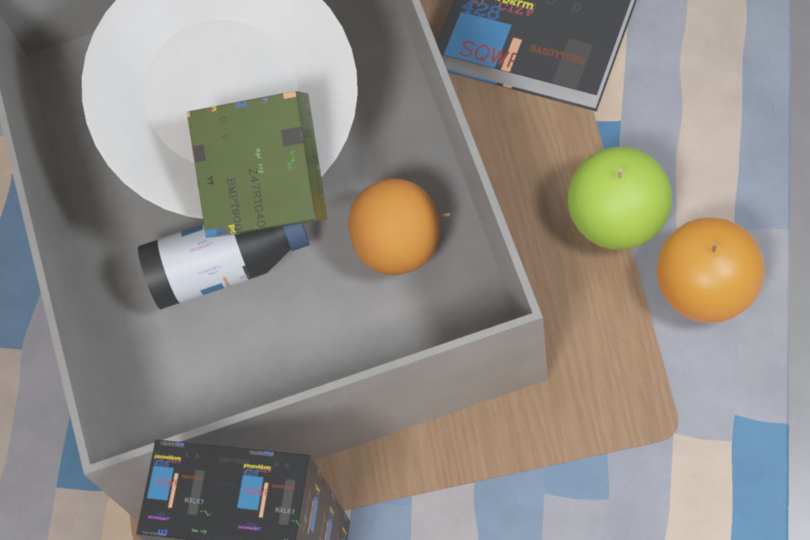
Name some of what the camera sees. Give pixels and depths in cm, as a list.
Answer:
- plate [204,68]: 106.9 cm
- bottle [212,261]: 106.9 cm

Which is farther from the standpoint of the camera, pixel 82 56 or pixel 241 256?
pixel 82 56

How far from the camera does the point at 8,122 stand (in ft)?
3.444

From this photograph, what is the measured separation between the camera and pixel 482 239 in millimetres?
1101

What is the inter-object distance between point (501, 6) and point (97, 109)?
316 mm

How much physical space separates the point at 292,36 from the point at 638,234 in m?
0.279

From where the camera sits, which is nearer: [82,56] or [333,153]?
[333,153]

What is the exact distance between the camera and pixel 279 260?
109.1cm

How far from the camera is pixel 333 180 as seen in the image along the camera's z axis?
113.3 cm

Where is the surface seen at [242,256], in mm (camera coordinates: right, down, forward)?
(-114, -9, 1070)

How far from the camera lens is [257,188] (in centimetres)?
100.0

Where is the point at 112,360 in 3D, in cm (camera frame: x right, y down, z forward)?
(-21.0, 6.5, 109.6)

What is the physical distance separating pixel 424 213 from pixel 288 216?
105 millimetres

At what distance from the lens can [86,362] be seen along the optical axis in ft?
3.399

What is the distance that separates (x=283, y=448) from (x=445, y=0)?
0.389m

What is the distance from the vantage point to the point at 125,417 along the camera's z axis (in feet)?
3.537

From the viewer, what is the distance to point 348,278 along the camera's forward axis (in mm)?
1101
